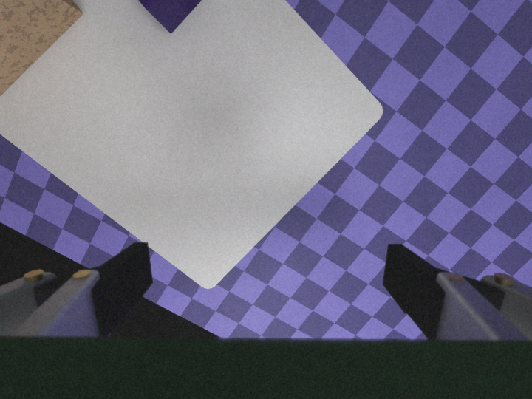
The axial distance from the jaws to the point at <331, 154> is 0.134 metres.
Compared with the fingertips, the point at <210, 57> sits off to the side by 0.049 metres to the left.
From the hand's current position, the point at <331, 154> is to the right.
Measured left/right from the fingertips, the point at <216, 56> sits 0.044 metres to the left.
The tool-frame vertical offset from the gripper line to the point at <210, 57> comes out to 0.118 metres up.
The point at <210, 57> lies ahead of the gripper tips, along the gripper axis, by 0.134 metres.
